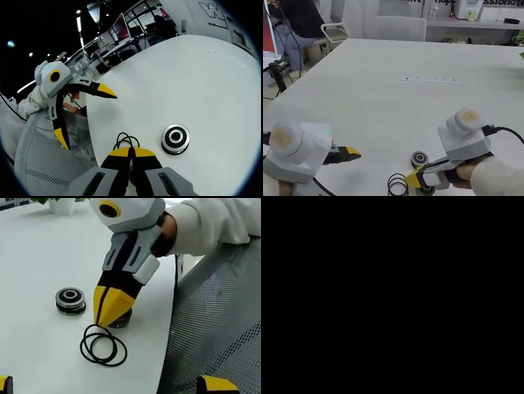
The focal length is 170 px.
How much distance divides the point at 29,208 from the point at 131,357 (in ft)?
3.867

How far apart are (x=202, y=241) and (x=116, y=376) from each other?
0.746ft

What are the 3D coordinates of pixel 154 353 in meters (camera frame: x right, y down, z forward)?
(0.032, 0.072, 0.202)

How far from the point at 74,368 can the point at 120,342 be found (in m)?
0.067

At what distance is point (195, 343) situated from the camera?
22.3cm

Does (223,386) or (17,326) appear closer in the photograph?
(223,386)

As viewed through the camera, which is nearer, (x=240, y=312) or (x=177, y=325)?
(x=240, y=312)

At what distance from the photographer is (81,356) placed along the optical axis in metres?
0.175

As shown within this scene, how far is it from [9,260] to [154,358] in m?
0.359

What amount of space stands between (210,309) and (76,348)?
0.685 ft

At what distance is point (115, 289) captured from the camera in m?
0.184

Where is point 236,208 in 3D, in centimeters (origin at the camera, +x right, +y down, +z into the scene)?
(20.5, -16.5, 23.5)

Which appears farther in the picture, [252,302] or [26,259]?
[26,259]

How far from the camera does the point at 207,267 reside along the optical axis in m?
0.310

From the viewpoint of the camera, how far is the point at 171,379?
0.636 feet

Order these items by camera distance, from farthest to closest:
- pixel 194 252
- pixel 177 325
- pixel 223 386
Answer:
pixel 177 325 → pixel 194 252 → pixel 223 386

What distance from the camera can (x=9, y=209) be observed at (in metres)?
0.854

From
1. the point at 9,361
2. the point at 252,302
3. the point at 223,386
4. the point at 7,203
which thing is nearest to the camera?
the point at 223,386

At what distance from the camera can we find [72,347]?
181mm

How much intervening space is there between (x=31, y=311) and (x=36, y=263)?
15.5 cm

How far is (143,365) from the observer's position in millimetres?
185

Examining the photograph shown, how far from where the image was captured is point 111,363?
177 millimetres

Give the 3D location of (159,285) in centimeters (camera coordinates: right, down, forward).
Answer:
(5.9, -2.2, 33.9)
